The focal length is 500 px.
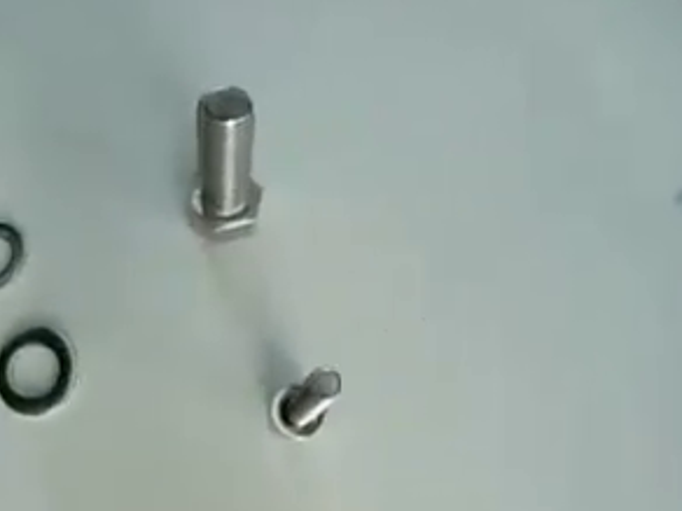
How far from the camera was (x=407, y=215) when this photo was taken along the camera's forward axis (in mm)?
235

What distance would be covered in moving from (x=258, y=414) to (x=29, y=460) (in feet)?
0.30

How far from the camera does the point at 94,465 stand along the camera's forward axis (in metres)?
0.15

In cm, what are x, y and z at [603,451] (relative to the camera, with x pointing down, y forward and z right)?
(8.5, 20.7, 13.6)

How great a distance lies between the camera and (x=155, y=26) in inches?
10.47

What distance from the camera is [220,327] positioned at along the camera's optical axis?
0.19 meters

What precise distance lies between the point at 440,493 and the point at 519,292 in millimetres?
103

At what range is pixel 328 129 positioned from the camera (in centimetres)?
24.9

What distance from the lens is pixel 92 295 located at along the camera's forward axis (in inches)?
7.19

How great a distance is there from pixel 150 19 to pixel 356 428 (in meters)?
0.26

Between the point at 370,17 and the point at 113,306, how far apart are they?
250 millimetres

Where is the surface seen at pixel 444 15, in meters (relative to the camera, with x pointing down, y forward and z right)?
(-0.178, 0.333, 0.086)

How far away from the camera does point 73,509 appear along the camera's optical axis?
143mm

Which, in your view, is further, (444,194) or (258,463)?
(444,194)

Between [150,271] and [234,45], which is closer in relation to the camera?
[150,271]

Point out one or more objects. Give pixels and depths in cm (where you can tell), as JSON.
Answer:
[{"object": "large bolt", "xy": [227, 159], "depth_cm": 16.8}, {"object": "small bolt", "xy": [307, 400]}]

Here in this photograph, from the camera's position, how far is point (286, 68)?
26.6 cm

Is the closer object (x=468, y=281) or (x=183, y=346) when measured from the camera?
(x=183, y=346)
